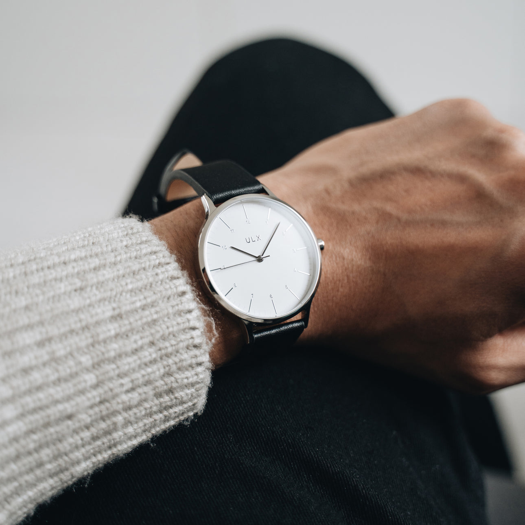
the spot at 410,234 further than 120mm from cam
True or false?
True.

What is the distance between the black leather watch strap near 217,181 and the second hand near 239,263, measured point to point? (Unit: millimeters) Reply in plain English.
In the real scene, the black leather watch strap near 217,181 and the second hand near 239,263 are separated by 29mm, point to point.

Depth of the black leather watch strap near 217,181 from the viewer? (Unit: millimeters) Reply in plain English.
The distance between the lens and the black leather watch strap near 217,181 is 184mm.

